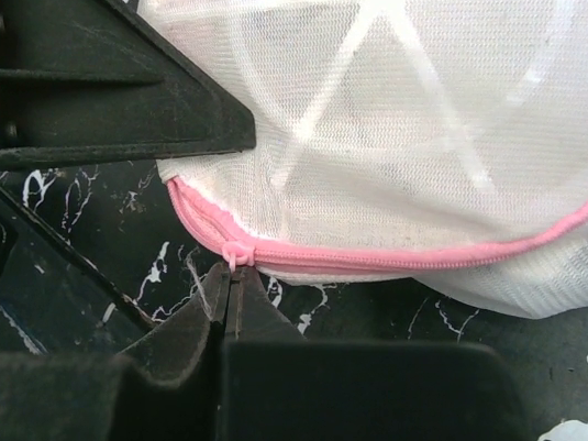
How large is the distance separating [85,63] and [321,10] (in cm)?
6.9

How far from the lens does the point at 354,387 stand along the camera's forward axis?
3.2cm

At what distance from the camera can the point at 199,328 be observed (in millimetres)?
90

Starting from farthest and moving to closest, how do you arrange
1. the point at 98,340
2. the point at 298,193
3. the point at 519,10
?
the point at 98,340
the point at 298,193
the point at 519,10

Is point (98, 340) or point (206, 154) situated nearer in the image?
point (206, 154)

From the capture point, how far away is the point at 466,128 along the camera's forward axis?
119 mm

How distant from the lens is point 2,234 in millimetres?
341

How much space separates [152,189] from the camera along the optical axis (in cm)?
29.2

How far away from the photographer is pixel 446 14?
11.5 centimetres

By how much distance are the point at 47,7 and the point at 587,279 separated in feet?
0.55

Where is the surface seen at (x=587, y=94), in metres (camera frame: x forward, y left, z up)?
(0.110, -0.065, 0.028)

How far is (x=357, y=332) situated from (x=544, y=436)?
201 mm

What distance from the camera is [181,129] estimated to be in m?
0.15

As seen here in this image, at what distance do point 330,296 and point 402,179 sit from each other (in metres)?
0.12

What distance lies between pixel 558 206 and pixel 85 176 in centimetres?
28.9

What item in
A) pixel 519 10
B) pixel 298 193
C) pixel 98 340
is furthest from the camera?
pixel 98 340

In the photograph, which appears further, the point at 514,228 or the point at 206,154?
the point at 206,154

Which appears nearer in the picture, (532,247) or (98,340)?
(532,247)

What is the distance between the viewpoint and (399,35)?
119mm

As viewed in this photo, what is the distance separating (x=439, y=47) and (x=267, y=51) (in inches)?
1.82

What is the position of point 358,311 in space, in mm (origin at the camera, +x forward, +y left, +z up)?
(229, -30, -43)

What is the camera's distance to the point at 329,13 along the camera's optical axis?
0.413ft

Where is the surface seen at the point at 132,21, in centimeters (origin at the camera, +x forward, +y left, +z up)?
(13.6, 4.8, 5.9)
